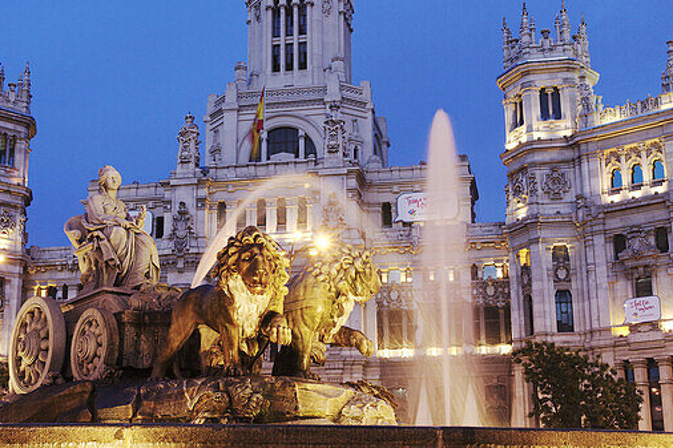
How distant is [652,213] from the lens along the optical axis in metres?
60.4

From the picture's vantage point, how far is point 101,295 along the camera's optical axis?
44.8 ft

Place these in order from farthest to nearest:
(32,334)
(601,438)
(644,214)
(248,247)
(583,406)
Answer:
1. (644,214)
2. (583,406)
3. (32,334)
4. (248,247)
5. (601,438)

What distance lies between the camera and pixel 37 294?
14538 mm

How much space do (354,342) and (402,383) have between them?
170 feet

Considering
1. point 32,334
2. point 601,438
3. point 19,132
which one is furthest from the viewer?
point 19,132

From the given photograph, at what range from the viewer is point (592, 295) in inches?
2416

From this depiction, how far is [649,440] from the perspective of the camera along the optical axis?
961 cm

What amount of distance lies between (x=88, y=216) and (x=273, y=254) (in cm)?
414

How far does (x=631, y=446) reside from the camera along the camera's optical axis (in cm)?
953

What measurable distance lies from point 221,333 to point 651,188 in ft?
181

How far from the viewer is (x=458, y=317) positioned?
66475mm

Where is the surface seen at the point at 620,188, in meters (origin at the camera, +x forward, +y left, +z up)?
(63.41, -19.11, 2.44)

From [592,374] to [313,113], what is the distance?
35781mm

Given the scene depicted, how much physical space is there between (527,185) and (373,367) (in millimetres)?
16723

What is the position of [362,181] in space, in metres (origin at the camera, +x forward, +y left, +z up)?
(72.46, -1.99, 3.31)

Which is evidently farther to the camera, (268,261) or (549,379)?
(549,379)

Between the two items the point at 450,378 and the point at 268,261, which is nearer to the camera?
the point at 268,261

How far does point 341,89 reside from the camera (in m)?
78.1

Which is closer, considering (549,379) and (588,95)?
(549,379)

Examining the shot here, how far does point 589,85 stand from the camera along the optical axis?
232ft

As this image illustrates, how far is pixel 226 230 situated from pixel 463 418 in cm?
2229

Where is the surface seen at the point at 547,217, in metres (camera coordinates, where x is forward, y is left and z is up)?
(63.27, -14.17, 0.46)
